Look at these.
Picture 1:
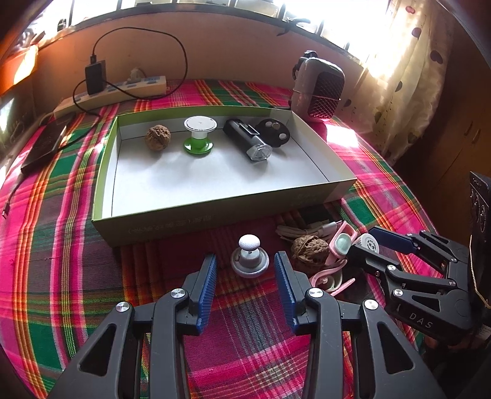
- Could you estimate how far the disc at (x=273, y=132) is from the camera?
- 22.5 cm.
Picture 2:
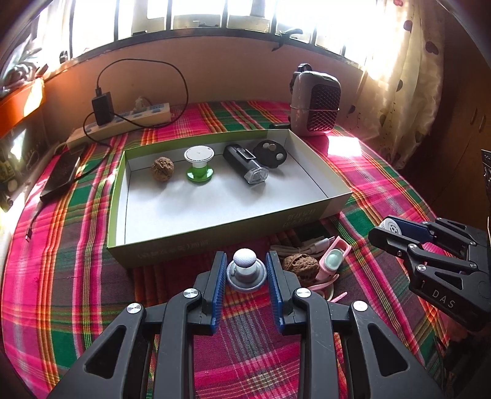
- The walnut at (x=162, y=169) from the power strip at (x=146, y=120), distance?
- 20.7 cm.
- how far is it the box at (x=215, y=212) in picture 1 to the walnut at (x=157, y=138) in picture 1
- 10.9 cm.
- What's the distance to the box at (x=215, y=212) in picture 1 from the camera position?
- 12.7 cm.
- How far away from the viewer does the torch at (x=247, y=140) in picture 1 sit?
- 19.7 cm.
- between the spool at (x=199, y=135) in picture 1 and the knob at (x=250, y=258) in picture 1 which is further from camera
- The spool.
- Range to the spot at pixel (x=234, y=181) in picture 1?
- 18.1 cm.
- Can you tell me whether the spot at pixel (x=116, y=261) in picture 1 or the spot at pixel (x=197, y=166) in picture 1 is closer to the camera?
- The spot at pixel (x=116, y=261) in picture 1.
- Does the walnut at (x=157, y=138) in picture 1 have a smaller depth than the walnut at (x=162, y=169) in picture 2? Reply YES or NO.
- YES.
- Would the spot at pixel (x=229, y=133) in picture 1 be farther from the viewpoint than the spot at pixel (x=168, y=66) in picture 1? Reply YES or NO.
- NO.
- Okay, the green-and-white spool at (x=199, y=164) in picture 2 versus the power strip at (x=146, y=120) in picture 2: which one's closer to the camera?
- The green-and-white spool.
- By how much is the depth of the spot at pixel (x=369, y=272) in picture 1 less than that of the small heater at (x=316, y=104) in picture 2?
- 15.8 cm.
